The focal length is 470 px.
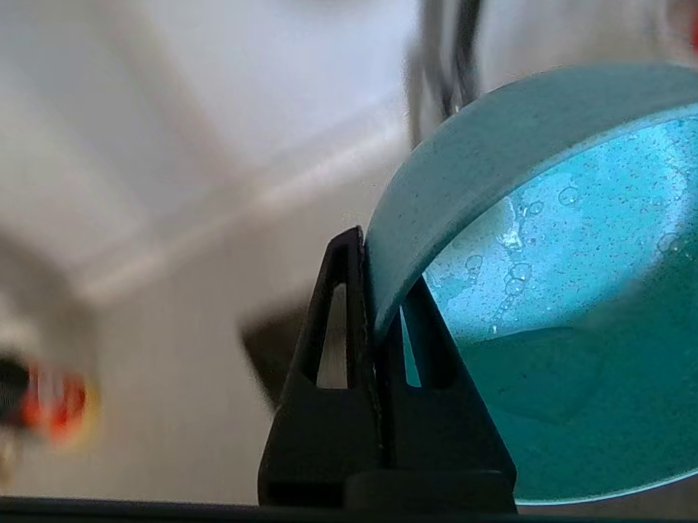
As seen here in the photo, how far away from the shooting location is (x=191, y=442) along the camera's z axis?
1.237 feet

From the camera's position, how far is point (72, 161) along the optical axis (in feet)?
1.118

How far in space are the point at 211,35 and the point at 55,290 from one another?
28.0 centimetres

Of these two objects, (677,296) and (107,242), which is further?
(107,242)

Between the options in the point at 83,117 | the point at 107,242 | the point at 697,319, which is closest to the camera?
the point at 697,319

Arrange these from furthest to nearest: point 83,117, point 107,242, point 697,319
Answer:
point 107,242, point 83,117, point 697,319

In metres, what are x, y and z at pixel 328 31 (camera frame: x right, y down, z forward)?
(-0.017, -0.183, 0.376)

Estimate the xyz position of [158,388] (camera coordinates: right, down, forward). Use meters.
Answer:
(-0.166, 0.110, 0.399)

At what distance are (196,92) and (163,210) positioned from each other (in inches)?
4.76

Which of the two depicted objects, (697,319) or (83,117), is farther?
(83,117)

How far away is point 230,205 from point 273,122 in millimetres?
95

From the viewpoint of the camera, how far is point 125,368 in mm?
410

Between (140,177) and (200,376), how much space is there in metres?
0.177

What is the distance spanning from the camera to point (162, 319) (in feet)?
1.400

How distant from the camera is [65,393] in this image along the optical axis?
14.33 inches

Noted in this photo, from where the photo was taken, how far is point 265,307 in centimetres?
42.5

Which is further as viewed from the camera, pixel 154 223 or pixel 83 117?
pixel 154 223

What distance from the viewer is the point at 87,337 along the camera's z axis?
0.427 metres

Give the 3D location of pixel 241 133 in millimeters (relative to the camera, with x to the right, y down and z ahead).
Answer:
(-94, -112, 408)

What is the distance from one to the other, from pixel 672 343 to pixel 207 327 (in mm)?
347

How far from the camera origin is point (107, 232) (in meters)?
0.411

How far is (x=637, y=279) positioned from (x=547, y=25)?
401 millimetres

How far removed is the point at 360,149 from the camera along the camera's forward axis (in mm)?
479
